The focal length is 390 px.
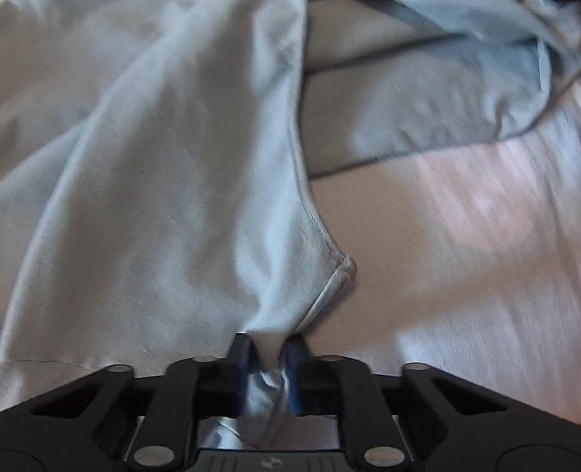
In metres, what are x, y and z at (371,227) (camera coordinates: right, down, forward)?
(0.036, -0.004, 0.170)

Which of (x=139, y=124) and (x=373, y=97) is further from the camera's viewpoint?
(x=373, y=97)

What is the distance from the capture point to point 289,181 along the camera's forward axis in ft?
0.507

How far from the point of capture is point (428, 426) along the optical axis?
0.237ft

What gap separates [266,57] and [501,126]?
0.124 meters

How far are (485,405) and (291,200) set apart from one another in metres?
0.103

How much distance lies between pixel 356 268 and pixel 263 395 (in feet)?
0.216

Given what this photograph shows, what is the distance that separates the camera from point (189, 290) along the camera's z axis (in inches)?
5.77

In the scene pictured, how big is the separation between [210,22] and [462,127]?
0.131 m

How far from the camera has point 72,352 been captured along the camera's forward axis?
139mm

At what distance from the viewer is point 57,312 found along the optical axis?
13.7cm

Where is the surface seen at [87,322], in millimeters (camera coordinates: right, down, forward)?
(-82, 35, 141)

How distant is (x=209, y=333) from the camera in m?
0.143

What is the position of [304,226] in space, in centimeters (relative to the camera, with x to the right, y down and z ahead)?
(0.5, -0.4, 14.9)

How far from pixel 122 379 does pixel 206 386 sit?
21mm

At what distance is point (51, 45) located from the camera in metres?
0.183

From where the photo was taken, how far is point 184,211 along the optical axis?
0.151 m

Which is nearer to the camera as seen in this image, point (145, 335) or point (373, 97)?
point (145, 335)

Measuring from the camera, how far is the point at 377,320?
16.4cm

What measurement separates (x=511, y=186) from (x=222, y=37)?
0.510ft
